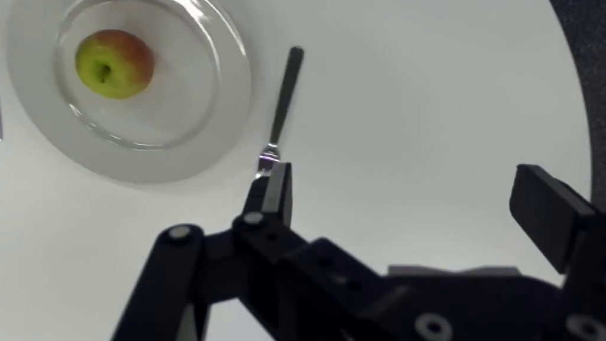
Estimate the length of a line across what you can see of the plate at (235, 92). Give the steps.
True span ≈ 25.0 cm
Opposite edges: (7, 61), (246, 41)
Span in pixels = √((246 − 7)² + (61 − 41)²) = 240 px
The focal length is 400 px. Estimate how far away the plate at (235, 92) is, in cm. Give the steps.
Depth = focal length × true span / span in pixels = 400 × 25.0 / 240 = 41.7 cm
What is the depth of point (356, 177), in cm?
50.7
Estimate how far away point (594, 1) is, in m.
1.18
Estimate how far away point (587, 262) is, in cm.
9.1
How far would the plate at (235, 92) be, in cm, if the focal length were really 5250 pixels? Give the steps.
Depth = focal length × true span / span in pixels = 5250 × 25.0 / 240 = 546.9 cm
